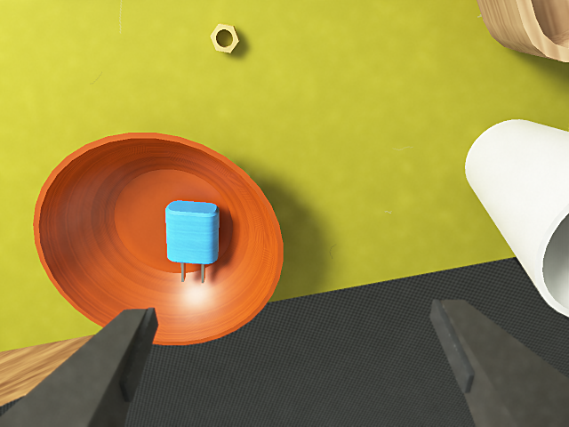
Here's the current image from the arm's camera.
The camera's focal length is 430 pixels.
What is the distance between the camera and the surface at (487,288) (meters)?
About 1.312 meters

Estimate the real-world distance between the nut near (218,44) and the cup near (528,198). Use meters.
About 0.164 meters

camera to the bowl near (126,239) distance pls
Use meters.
About 0.277 meters

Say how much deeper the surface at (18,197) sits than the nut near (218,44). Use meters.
About 0.046 meters

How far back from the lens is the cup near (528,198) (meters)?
About 0.181 meters

